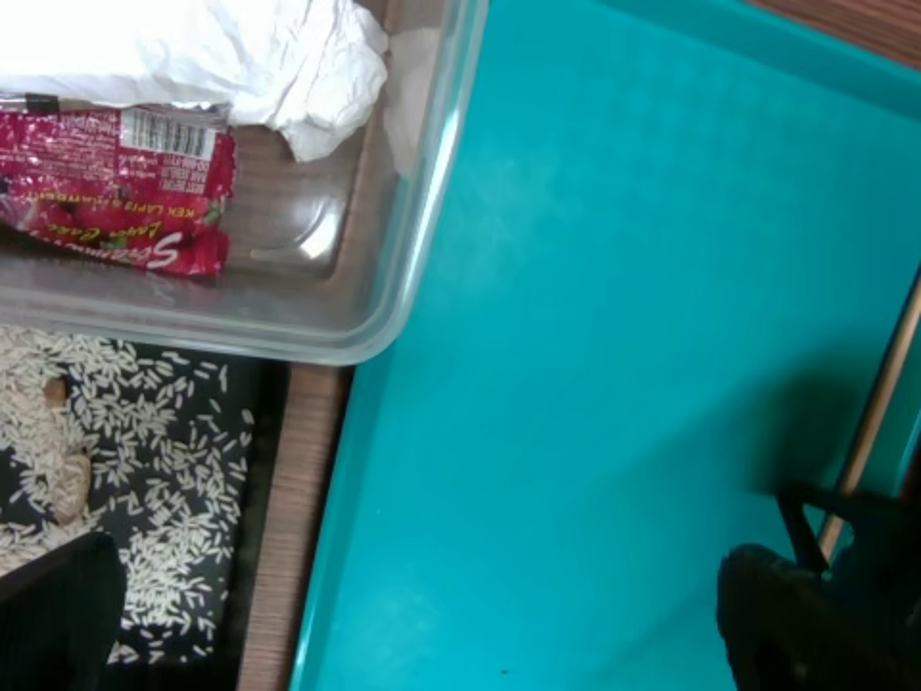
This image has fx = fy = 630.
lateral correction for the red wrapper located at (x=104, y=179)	Left
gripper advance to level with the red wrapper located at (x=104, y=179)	16 centimetres
